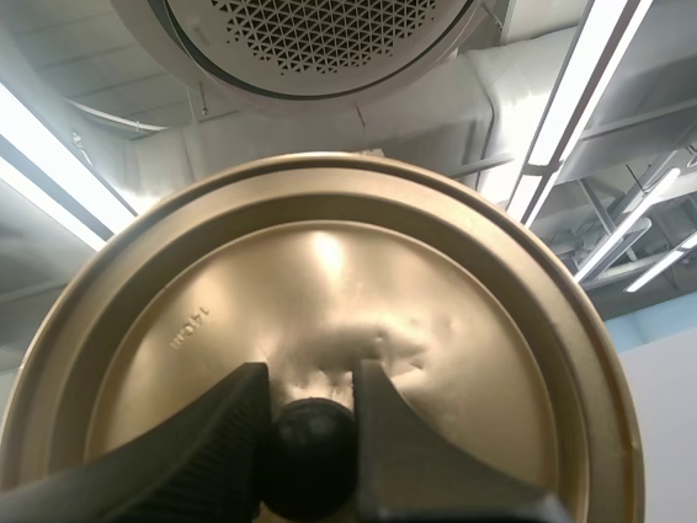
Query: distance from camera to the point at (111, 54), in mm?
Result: 2479 millimetres, roughly.
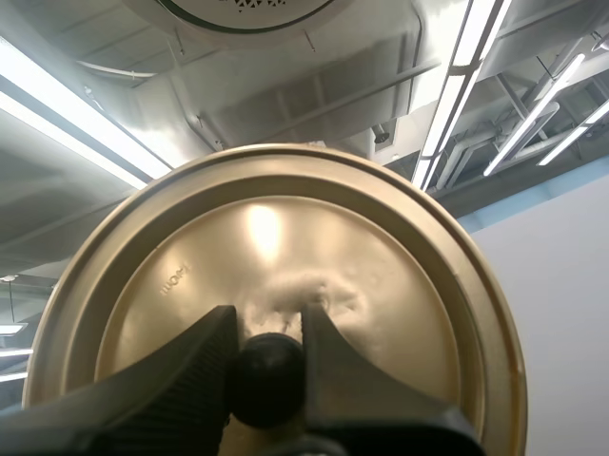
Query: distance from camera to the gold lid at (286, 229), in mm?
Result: 147 millimetres, roughly.
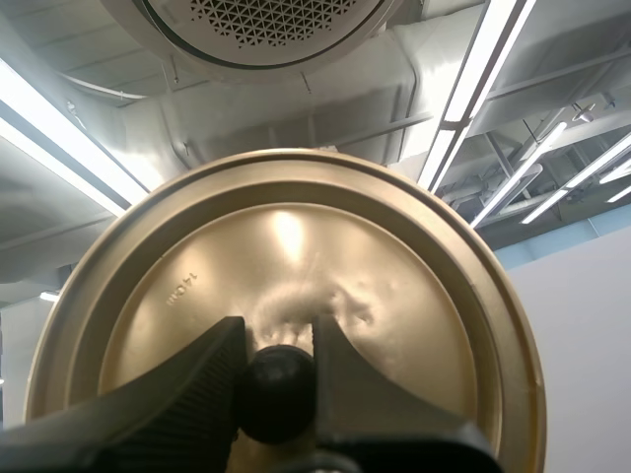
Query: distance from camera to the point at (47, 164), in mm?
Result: 1554 millimetres, roughly.
